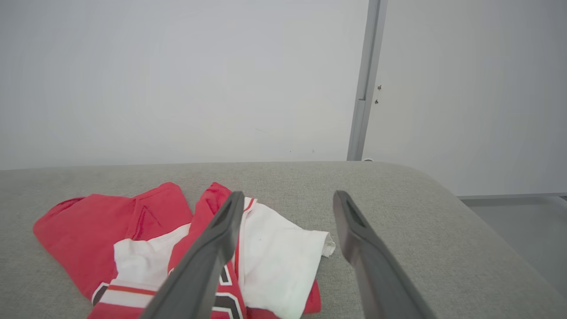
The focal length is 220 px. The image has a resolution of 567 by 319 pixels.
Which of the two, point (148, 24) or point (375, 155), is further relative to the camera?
point (375, 155)

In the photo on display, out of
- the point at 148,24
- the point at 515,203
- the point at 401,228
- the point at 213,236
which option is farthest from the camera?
the point at 515,203

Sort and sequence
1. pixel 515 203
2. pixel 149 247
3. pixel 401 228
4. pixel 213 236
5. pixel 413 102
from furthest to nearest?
1. pixel 515 203
2. pixel 413 102
3. pixel 401 228
4. pixel 149 247
5. pixel 213 236

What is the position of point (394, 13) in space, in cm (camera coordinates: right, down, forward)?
(27.7, -35.7, 52.4)

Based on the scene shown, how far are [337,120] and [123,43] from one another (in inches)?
21.07

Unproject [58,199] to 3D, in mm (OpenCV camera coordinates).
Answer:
(-373, 67, 350)

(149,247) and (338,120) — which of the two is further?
(338,120)

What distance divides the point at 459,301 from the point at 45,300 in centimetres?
39.5

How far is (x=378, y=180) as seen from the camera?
38.5 cm

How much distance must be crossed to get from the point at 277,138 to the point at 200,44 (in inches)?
11.18

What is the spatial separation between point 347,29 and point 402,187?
36.9 centimetres

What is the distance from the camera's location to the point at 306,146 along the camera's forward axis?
602mm

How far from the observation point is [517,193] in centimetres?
77.1

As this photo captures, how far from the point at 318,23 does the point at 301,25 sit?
3.7 cm

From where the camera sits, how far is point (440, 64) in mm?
581

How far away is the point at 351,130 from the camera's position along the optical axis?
0.595 metres

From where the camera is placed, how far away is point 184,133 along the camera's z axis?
568 mm

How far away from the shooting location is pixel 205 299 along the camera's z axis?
66 millimetres

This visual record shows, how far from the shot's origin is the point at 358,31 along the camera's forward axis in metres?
0.496

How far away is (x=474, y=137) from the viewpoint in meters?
0.672

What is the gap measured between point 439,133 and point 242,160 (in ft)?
1.977

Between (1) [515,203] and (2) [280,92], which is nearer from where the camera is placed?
(2) [280,92]

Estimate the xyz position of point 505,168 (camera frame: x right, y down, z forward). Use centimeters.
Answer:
(77.3, 3.4, 72.3)
